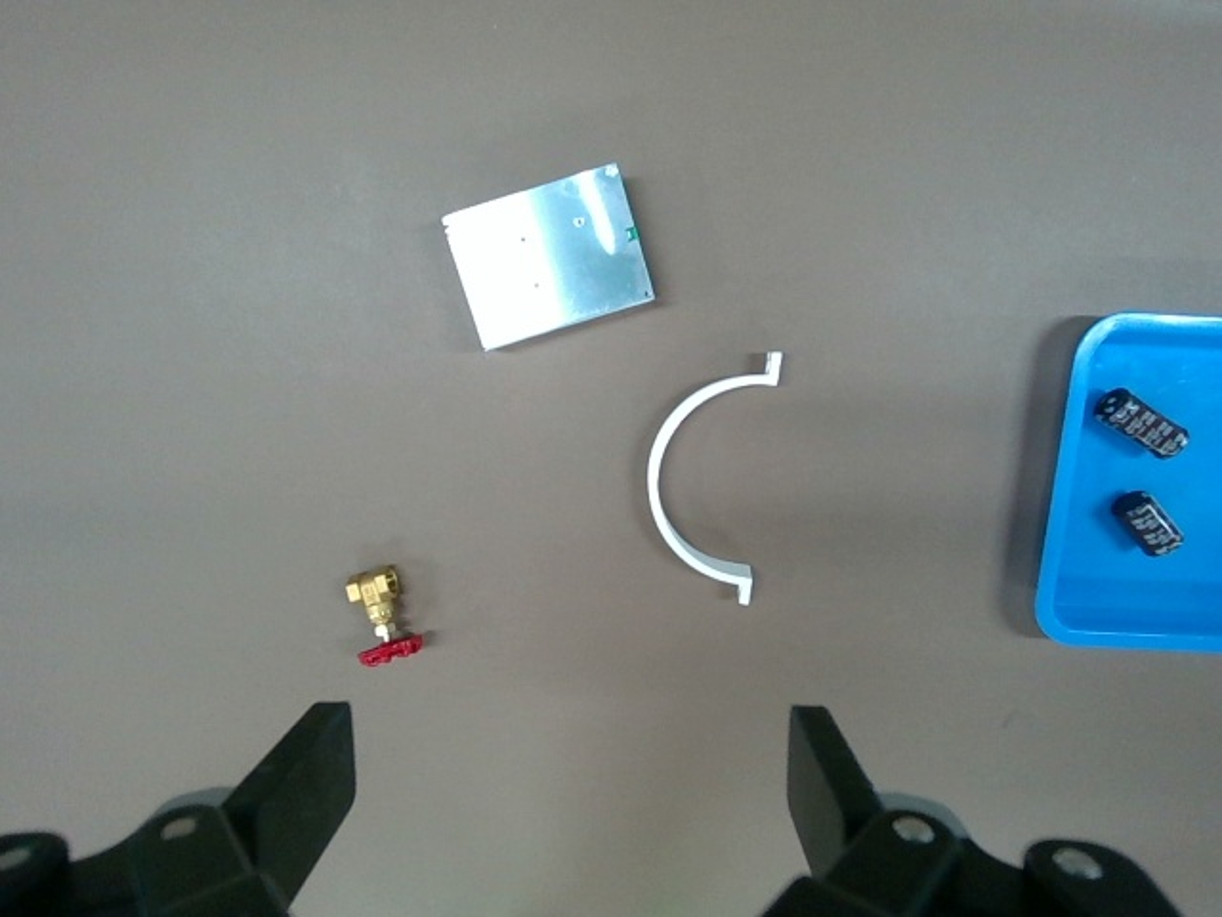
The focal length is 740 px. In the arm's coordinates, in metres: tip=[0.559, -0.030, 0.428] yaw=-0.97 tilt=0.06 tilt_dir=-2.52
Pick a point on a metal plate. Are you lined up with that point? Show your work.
Metal plate: pixel (548, 256)
Where the gripper would land: (604, 464)
Error right in the picture ≈ -0.036 m
Error up in the picture ≈ 0.157 m
Picture right, in the arm's axes = (cos(yaw), sin(yaw)) = (cos(-0.97), sin(-0.97)) = (0.565, -0.825)
Picture up, in the arm's axes = (-sin(yaw), cos(yaw)) = (0.825, 0.565)
Move = error right × picture right + error up × picture up = -0.036 × (0.565, -0.825) + 0.157 × (0.825, 0.565) = (0.109, 0.118) m
New position = tip + move = (0.559, -0.030) + (0.109, 0.118) = (0.668, 0.088) m
Length of the move = √(0.109² + 0.118²) = 0.161 m
Lined up (within 0.02 m)? 0.161 ≥ 0.02, so no
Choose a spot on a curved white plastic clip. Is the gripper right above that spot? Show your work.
Curved white plastic clip: pixel (722, 572)
Where the gripper would land: (604, 464)
Error right in the picture ≈ 0.092 m
Error up in the picture ≈ -0.084 m
Picture right, in the arm's axes = (cos(yaw), sin(yaw)) = (cos(-0.97), sin(-0.97)) = (0.565, -0.825)
Picture up, in the arm's axes = (-sin(yaw), cos(yaw)) = (0.825, 0.565)
Move = error right × picture right + error up × picture up = 0.092 × (0.565, -0.825) + (-0.084) × (0.825, 0.565) = (-0.017, -0.123) m
New position = tip + move = (0.559, -0.030) + (-0.017, -0.123) = (0.542, -0.153) m
Length of the move = √((-0.017)² + (-0.123)²) = 0.124 m
Lined up (within 0.02 m)? 0.124 ≥ 0.02, so no
